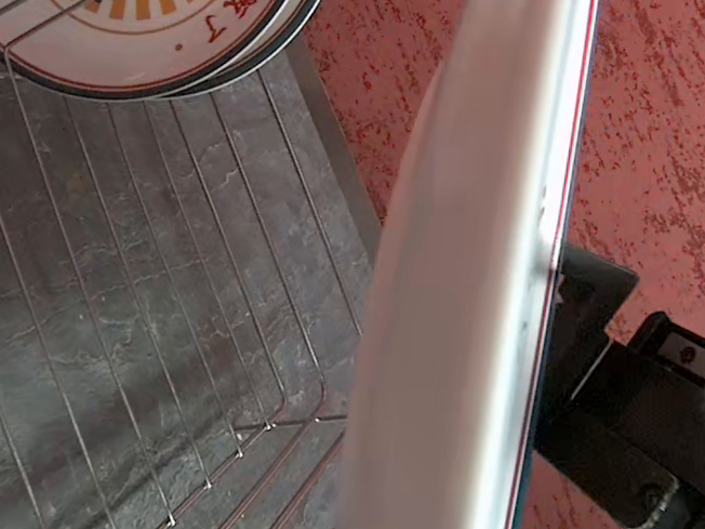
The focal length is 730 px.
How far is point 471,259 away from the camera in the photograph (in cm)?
6.7

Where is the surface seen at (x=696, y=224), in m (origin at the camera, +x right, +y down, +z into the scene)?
(0.304, -0.036, 0.644)

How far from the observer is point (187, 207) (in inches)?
17.66

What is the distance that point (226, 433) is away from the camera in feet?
1.38

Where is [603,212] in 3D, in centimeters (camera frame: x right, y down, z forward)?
(23.2, -4.8, 67.4)

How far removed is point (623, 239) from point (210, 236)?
1.297ft

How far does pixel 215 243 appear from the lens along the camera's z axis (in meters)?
0.46

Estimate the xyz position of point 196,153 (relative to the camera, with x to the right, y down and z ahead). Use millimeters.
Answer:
(-103, -70, 476)

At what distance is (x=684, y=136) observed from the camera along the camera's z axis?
643mm

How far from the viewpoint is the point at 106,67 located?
0.31 metres

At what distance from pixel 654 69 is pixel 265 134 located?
1.178 feet

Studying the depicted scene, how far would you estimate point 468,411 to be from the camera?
6.3cm

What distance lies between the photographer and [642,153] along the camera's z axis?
657 mm

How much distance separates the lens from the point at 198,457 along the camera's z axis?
392 millimetres
